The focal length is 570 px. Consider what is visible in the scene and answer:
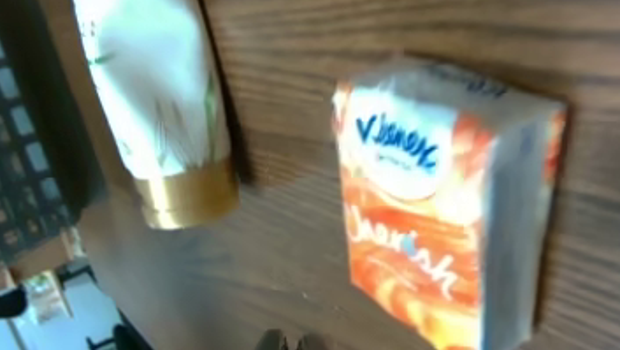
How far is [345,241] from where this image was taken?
9.08 inches

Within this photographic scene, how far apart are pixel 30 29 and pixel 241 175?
1.146 feet

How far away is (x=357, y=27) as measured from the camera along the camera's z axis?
0.574 feet

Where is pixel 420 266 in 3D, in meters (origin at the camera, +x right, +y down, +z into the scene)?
(0.029, 0.024, 0.151)

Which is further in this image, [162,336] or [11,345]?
[11,345]

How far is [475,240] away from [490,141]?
25 mm

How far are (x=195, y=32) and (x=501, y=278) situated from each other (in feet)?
0.55

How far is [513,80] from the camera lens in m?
0.14

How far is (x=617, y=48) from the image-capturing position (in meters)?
0.12

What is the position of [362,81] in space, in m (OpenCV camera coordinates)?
(0.014, -0.025, 0.151)

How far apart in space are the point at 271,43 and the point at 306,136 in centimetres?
3.8

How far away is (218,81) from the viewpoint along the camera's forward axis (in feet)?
0.86

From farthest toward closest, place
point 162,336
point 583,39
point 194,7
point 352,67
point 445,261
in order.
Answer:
point 162,336, point 194,7, point 352,67, point 445,261, point 583,39

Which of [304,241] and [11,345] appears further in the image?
[11,345]

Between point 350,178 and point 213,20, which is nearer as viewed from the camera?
point 350,178

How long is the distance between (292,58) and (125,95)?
0.08 metres

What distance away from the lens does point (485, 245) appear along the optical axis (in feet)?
0.43

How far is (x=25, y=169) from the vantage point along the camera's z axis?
52.0cm

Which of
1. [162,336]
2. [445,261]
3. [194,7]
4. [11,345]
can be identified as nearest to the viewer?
[445,261]

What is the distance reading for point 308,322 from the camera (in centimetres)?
29.0

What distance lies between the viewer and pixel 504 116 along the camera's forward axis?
0.12m

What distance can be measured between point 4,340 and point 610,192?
11.706ft

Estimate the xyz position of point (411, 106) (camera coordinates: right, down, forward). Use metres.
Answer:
(0.024, -0.016, 0.135)
